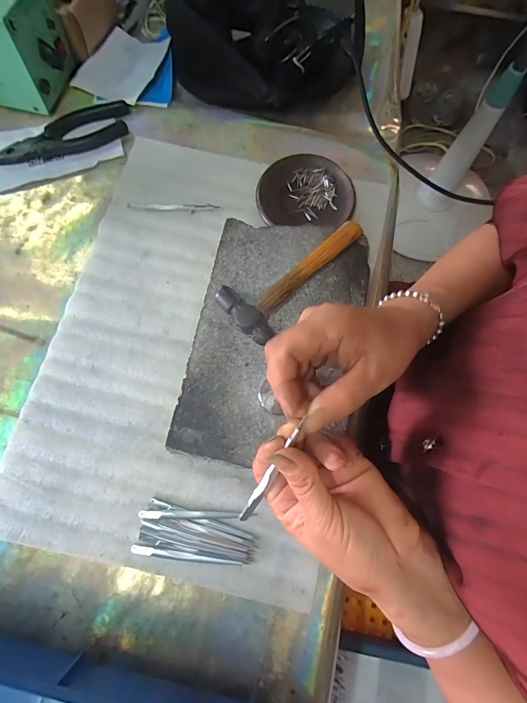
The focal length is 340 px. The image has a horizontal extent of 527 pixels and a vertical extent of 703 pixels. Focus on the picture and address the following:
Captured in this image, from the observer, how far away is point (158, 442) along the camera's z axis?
1.106 ft

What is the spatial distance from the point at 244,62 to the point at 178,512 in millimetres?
524

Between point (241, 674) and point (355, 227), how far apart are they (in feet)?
1.380

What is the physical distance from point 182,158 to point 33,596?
1.602ft

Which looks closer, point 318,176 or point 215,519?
point 215,519

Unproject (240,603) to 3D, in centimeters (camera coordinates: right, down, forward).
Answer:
(-2.1, 23.1, 30.8)

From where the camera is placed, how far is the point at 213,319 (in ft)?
1.030

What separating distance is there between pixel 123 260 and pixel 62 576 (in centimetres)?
31.9

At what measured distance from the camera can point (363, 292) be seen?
327 mm

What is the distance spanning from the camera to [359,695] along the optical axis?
53.9cm

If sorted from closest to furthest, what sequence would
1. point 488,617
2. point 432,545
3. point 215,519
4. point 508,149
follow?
point 488,617 → point 432,545 → point 215,519 → point 508,149

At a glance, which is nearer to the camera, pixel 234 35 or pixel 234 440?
pixel 234 440

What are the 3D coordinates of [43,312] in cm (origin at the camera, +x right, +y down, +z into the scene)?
(-24.2, -4.3, 37.2)

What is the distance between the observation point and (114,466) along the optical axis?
0.332 meters

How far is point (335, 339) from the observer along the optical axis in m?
0.200

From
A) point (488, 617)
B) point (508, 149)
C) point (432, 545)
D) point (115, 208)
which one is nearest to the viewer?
point (488, 617)

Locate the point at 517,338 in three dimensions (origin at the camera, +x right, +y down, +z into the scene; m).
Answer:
(0.160, -0.008, 0.213)

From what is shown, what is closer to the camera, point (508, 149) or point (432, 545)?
point (432, 545)

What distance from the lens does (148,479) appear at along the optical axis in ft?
1.080

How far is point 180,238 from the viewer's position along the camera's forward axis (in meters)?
0.395

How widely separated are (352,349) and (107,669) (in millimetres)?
325

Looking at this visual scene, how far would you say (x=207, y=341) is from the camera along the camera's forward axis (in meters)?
0.309

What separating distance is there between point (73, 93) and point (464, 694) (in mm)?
716
